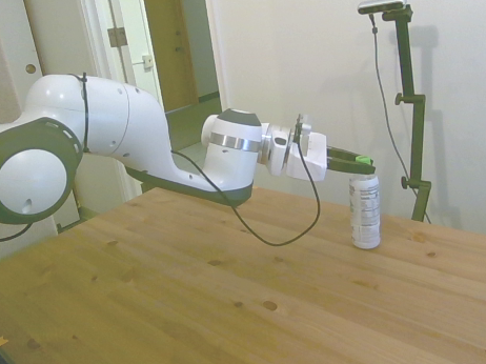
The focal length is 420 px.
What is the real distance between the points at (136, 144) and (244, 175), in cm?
21.8
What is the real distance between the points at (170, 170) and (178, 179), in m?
0.02
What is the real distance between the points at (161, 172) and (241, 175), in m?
0.15
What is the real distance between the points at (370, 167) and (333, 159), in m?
0.08
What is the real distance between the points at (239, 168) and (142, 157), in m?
0.18
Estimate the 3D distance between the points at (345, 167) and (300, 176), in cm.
10.9
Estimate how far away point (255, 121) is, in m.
0.76
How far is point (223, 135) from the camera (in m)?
0.74
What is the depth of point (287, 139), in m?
0.81
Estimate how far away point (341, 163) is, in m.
0.82
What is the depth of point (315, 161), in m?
0.76
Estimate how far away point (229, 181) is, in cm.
73.7
